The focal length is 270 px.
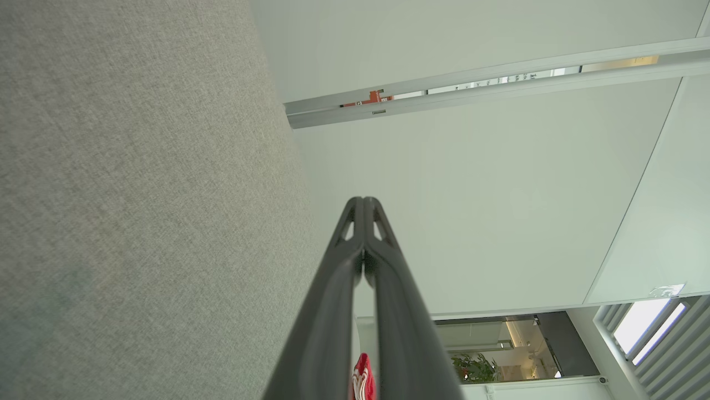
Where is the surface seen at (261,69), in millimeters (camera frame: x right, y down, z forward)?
(-110, -144, 318)

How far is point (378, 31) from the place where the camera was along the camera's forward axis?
2.003 ft

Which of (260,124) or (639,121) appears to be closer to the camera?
(260,124)

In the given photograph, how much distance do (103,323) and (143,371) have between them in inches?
1.53

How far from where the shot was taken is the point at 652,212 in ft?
2.583

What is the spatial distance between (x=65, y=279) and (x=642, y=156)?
1.072m

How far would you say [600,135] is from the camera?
2.209ft

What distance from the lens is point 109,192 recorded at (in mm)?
136

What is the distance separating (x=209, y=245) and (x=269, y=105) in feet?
0.642

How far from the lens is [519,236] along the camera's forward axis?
0.873 meters

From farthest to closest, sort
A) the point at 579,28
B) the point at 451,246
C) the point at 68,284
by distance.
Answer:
1. the point at 451,246
2. the point at 579,28
3. the point at 68,284

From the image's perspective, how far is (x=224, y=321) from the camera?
21.0 cm

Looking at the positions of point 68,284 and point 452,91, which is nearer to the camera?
point 68,284

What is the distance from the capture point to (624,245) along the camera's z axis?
2.822 feet

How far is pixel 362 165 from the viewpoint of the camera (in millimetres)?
796

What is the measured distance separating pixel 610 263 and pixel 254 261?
3.940 ft

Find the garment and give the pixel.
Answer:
(363, 380)

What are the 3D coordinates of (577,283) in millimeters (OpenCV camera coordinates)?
(818, 336, 965)
